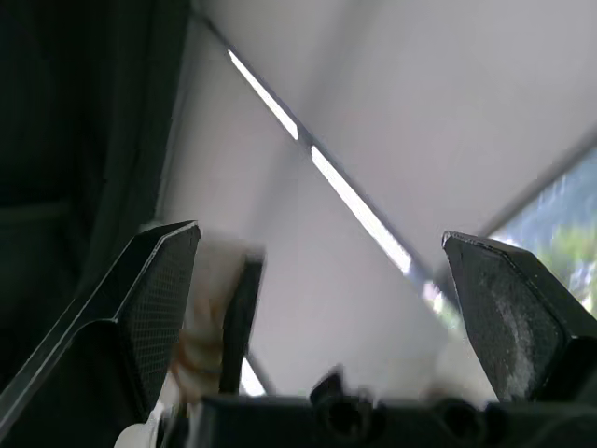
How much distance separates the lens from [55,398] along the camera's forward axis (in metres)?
0.054

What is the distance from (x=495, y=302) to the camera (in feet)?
0.262

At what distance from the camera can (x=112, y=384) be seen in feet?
0.211

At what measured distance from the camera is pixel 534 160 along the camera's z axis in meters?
0.769

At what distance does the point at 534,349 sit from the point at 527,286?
12 mm

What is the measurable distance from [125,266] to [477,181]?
0.923 metres

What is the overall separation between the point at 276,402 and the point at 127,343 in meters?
0.029

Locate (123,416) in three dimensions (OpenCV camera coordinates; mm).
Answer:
(-33, 36, 68)

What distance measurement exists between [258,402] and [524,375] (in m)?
0.053

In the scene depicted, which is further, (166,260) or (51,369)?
(166,260)

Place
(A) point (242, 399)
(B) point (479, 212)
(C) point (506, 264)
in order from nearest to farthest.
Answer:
(A) point (242, 399) < (C) point (506, 264) < (B) point (479, 212)

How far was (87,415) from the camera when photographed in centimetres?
5.9

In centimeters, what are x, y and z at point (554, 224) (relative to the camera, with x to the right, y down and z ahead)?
(54.9, -0.7, 77.2)

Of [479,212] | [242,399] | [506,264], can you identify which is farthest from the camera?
[479,212]

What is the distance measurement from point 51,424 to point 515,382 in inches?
3.25

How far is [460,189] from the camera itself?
89.2 centimetres

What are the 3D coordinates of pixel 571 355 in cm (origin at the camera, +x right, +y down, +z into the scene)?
(4.6, 2.2, 6.1)

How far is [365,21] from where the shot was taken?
96.6 centimetres

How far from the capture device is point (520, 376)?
7.1 centimetres

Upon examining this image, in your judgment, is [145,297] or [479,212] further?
[479,212]

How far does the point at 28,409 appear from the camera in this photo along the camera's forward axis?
0.168 feet

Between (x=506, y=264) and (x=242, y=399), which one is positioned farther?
(x=506, y=264)

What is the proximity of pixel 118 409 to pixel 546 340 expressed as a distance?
7.8 cm
